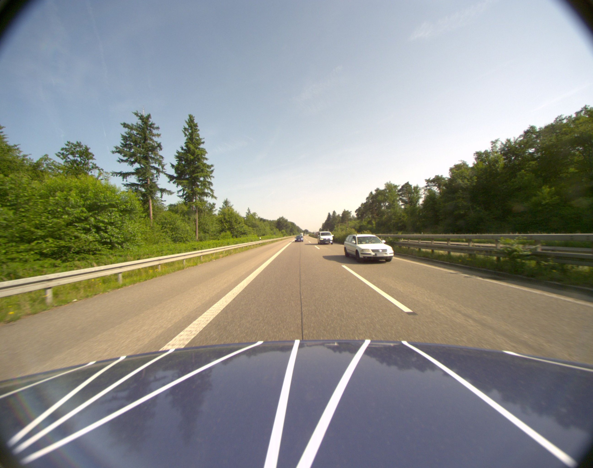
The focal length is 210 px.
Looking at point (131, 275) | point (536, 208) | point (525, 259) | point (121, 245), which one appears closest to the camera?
point (525, 259)

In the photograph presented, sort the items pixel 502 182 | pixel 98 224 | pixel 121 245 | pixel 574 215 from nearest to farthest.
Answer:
pixel 98 224, pixel 121 245, pixel 574 215, pixel 502 182

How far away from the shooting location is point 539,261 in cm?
642

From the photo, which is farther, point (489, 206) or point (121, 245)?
point (489, 206)

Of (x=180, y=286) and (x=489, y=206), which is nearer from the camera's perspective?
(x=180, y=286)

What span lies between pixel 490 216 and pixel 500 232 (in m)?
5.44

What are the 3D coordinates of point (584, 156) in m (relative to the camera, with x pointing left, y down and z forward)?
(-42.64, -11.86, 30.96)

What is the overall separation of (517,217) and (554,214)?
347cm

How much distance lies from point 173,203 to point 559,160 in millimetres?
71782

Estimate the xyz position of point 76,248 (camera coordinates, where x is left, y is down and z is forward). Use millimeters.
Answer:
(8494, 447, 7995)

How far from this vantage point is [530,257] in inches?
249

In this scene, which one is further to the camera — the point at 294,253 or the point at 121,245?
the point at 294,253

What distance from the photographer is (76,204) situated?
8.83 metres

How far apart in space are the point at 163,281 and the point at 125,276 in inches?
49.3

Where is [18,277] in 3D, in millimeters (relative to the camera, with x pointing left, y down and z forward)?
(7632, 1115, 5695)

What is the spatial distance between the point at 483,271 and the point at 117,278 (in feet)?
42.1

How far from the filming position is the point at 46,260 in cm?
774

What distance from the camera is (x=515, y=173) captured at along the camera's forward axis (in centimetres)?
3760

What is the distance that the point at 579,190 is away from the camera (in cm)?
2704

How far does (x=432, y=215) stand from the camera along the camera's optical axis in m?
57.7

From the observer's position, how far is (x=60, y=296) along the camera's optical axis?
5.83 m

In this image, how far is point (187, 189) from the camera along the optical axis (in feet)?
152

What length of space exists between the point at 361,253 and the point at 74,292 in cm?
1264
